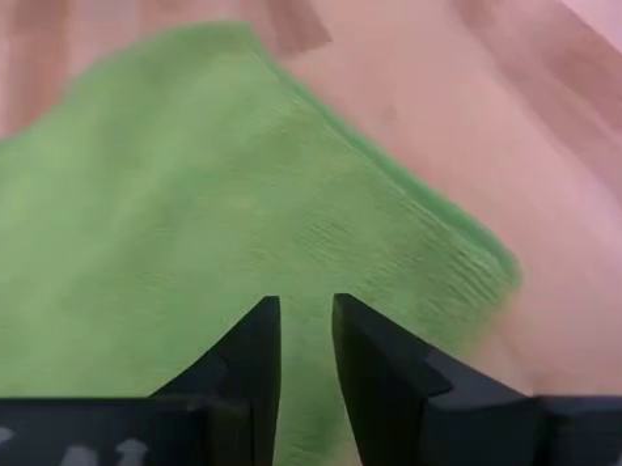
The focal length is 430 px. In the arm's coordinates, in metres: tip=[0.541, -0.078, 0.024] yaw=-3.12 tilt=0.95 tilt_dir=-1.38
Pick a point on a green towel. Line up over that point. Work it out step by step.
Green towel: pixel (55, 268)
Spot straight below the gripper: (314, 340)
Offset right in the picture ≈ -0.095 m
Offset up in the picture ≈ 0.033 m
Picture right, in the arm's axes = (cos(yaw), sin(yaw)) = (cos(-3.12), sin(-3.12)) = (-1.000, -0.022)
Picture up, in the arm's axes = (-sin(yaw), cos(yaw)) = (0.022, -1.000)
Move = offset right × picture right + offset up × picture up = -0.095 × (-1.000, -0.022) + 0.033 × (0.022, -1.000) = (0.096, -0.031) m
Target = tip + move = (0.541, -0.078) + (0.096, -0.031) = (0.637, -0.109) m
Length of the move = √(0.096² + (-0.031)²) = 0.101 m
Already lined up (within 0.02 m)? 0.101 ≥ 0.02, so no
